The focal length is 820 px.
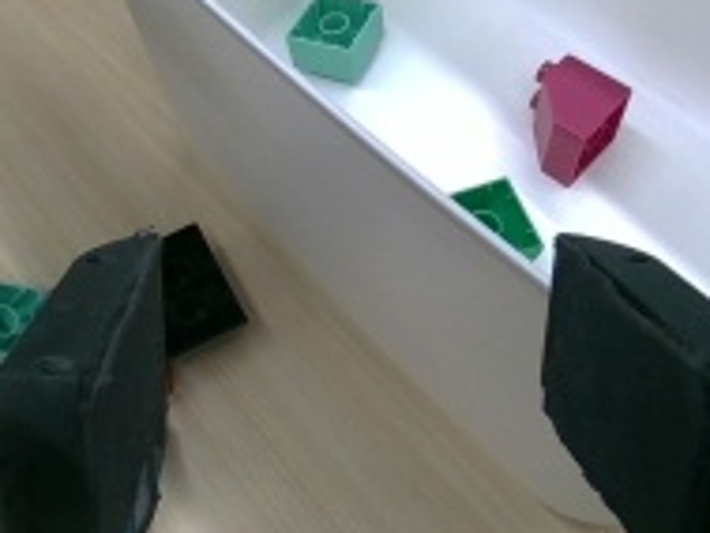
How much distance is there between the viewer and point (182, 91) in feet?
0.935

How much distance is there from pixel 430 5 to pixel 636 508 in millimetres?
328

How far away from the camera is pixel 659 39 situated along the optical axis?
337mm

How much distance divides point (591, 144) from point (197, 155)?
162mm

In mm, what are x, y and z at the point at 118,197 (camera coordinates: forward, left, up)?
(343, 102, 30)

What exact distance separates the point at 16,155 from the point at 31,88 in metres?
0.040

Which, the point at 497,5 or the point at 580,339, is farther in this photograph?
the point at 497,5

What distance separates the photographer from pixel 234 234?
0.332 metres

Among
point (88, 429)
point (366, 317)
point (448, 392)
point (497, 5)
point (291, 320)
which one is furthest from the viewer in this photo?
point (497, 5)

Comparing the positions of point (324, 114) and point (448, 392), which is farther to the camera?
point (448, 392)

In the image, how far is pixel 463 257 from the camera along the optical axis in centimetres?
17.1

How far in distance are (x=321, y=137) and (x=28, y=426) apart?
0.431ft

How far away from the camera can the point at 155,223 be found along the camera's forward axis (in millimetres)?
336

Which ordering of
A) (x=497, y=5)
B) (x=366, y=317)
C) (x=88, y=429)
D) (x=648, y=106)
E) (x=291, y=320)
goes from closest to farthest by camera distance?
(x=88, y=429) → (x=366, y=317) → (x=291, y=320) → (x=648, y=106) → (x=497, y=5)

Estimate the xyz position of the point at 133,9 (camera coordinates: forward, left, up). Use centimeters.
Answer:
(25.9, 7.3, 8.4)

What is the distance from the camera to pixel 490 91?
35.4 centimetres

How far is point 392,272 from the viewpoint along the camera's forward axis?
222 millimetres

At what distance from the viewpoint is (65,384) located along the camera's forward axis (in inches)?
2.70

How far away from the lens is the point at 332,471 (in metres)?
0.286

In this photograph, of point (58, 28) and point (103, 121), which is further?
point (58, 28)

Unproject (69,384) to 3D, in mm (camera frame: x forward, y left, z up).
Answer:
(69, 25, -10)

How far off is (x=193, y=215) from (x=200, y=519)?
0.406ft

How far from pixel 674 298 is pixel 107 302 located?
58 mm
